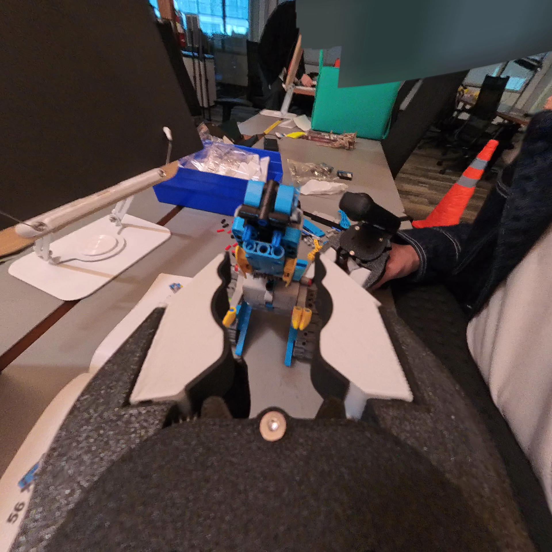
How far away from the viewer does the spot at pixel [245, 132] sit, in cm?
114.3 cm from the camera.
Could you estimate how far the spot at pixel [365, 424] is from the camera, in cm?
Roughly 5.2 cm.
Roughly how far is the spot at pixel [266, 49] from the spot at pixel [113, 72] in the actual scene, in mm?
They're about 2705 mm apart.
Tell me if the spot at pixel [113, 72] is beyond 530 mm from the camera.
no
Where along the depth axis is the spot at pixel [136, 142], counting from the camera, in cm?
Approximately 36.7 cm.
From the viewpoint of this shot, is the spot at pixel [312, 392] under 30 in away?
yes
